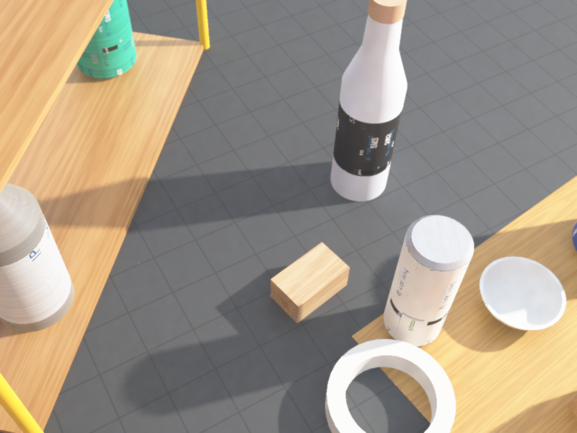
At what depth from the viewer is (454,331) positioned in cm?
62.9

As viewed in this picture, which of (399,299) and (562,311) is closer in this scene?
(399,299)

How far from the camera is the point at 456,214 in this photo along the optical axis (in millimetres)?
713

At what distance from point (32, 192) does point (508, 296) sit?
489 millimetres

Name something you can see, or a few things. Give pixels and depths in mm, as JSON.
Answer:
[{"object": "bowl", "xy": [522, 293], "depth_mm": 651}, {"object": "bottle", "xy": [370, 106], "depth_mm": 612}]

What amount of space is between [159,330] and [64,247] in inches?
5.24

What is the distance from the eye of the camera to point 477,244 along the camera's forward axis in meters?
0.690

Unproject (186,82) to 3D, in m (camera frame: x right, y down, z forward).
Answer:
(-0.122, -0.160, 0.815)

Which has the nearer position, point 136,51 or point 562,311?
point 562,311

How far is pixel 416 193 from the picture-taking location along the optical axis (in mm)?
728

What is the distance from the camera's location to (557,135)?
0.787m

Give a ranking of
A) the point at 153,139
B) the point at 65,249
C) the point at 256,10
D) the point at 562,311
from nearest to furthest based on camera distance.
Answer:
the point at 562,311 < the point at 65,249 < the point at 153,139 < the point at 256,10

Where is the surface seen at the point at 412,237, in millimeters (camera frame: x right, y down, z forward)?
(96, 16, 527)

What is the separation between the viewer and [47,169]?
2.386 ft

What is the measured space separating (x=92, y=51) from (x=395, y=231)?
39.7cm

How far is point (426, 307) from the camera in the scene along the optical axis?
0.558 meters

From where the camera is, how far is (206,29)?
2.759 ft

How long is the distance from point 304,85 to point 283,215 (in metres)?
0.200
